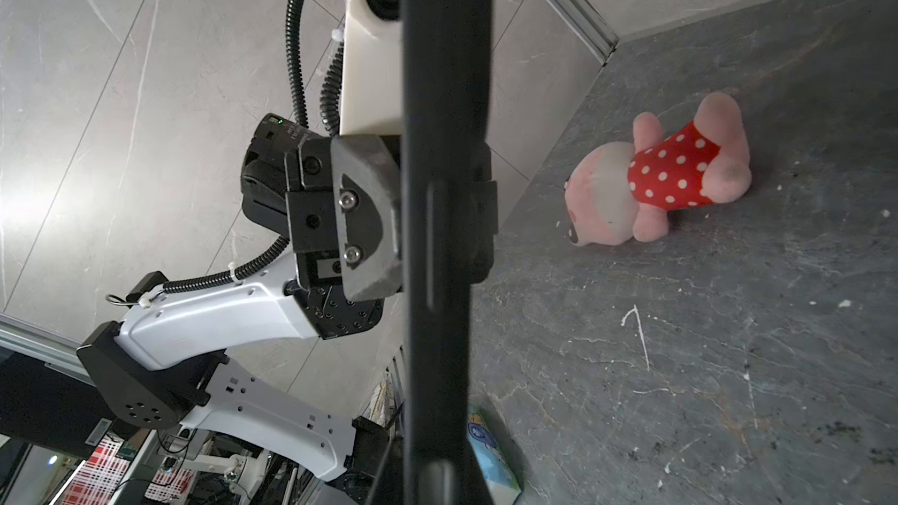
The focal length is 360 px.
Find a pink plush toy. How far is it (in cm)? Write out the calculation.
Position in the image: (629, 183)
Edges: (638, 115), (667, 217)
Size in pixels = sqrt((667 - 638)**2 + (217 - 115)**2) = 106 px
Actual size ~ 11.0 cm
Distance = focal length * actual size / size in pixels = 360 * 11.0 / 106 = 37.4 cm
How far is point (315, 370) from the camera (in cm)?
78.9
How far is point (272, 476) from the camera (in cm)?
114.2
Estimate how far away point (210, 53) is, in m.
0.581
